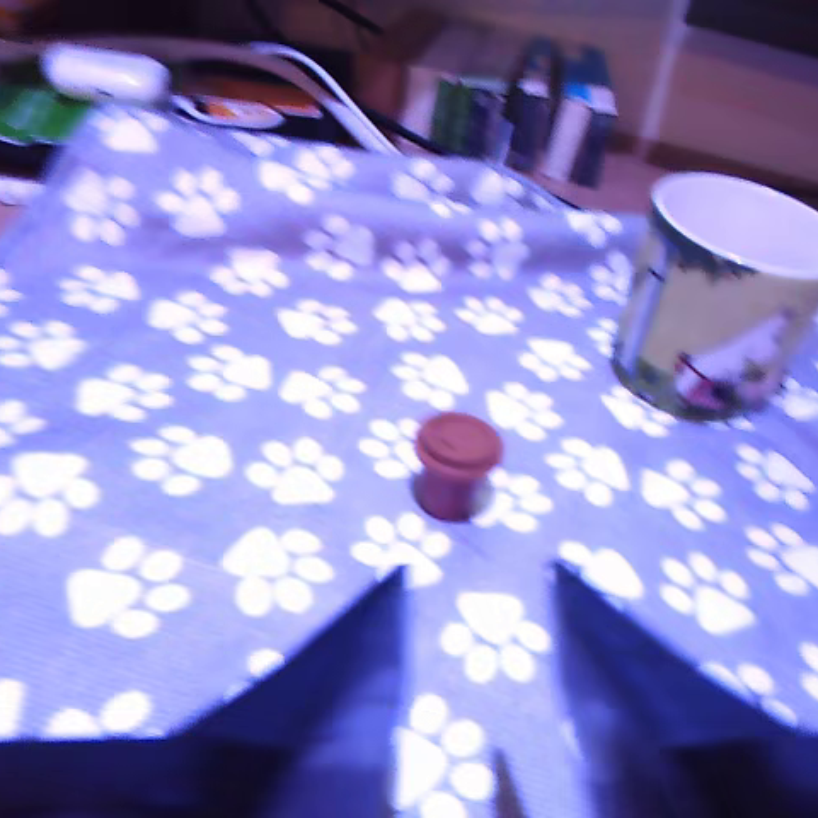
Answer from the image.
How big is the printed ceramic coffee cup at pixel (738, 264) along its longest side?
Approximately 10.9 cm.

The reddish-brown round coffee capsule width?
The reddish-brown round coffee capsule: about 2.5 cm.

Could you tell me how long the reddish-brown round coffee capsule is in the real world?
Approximately 3.7 cm.

